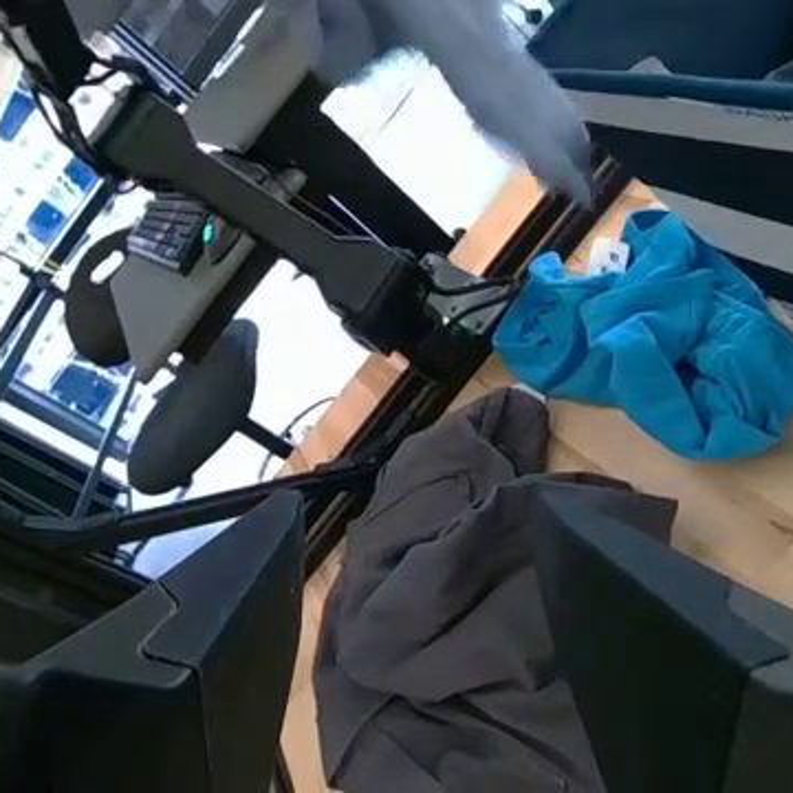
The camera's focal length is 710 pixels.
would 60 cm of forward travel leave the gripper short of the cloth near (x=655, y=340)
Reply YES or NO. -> NO
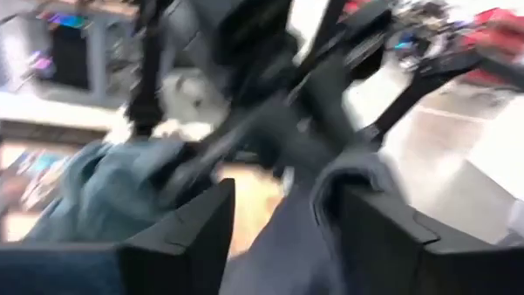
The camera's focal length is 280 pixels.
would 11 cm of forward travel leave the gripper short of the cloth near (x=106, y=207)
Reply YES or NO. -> YES
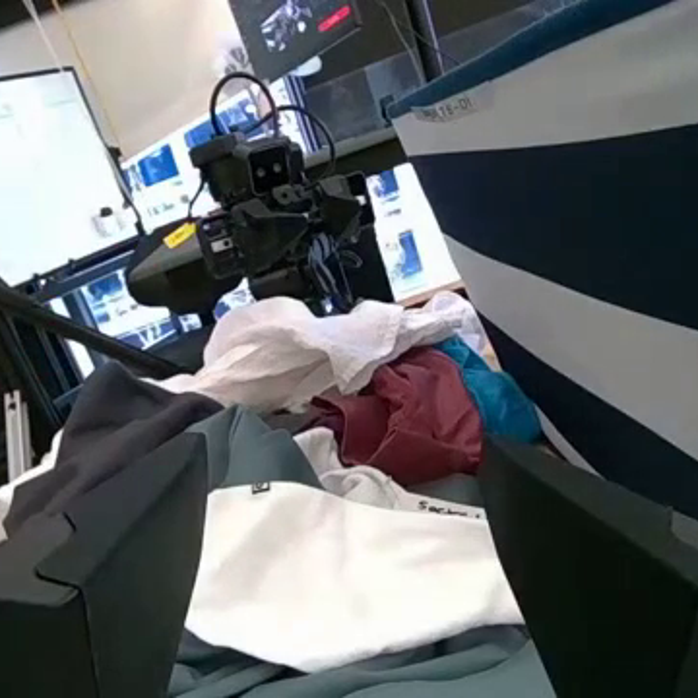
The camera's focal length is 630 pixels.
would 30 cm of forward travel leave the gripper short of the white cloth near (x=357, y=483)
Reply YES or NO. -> NO
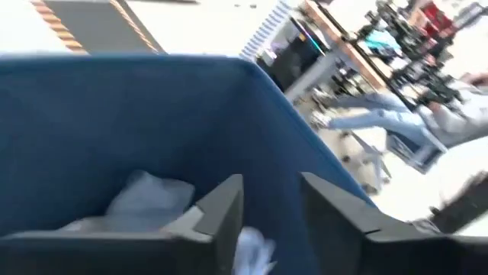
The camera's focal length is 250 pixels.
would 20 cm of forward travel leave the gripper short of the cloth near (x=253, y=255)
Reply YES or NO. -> NO
